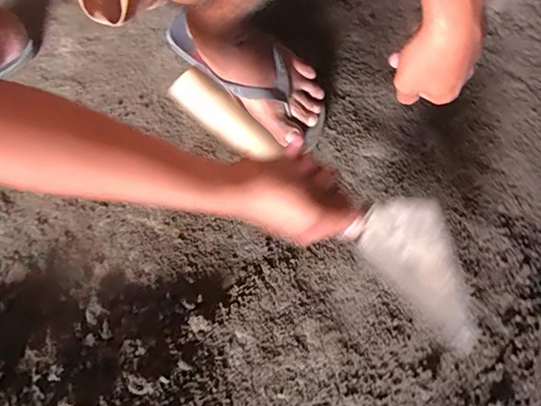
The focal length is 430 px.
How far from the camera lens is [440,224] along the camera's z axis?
0.419 metres

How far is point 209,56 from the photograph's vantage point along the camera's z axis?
0.523m

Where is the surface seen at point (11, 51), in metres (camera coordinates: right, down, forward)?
(-0.348, -0.204, 0.590)

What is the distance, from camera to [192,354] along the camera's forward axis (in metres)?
0.482

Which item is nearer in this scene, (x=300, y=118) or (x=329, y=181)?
(x=329, y=181)

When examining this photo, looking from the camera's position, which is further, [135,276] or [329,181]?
[135,276]

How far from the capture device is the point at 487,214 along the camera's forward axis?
0.545 m

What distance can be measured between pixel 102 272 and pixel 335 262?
0.282 metres

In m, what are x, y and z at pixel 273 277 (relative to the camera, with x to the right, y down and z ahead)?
(0.004, 0.090, 0.517)

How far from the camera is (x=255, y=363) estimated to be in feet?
1.608

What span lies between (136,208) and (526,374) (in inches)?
19.58

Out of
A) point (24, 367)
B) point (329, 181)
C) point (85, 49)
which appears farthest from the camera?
point (85, 49)

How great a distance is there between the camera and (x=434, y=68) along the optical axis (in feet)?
1.247

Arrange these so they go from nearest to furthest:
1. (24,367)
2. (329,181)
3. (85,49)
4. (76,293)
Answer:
(329,181) < (24,367) < (76,293) < (85,49)

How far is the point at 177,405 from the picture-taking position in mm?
461

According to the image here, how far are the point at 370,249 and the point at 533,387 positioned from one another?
23.5 centimetres

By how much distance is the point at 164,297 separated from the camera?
50.4 centimetres

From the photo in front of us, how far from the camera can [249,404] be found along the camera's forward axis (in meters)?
0.479

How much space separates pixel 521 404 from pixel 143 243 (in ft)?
1.547

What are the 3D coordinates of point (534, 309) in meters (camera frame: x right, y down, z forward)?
(0.314, 0.126, 0.499)

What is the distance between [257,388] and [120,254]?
227mm

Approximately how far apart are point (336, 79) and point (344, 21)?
0.321ft

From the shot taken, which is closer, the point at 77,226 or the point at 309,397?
the point at 309,397
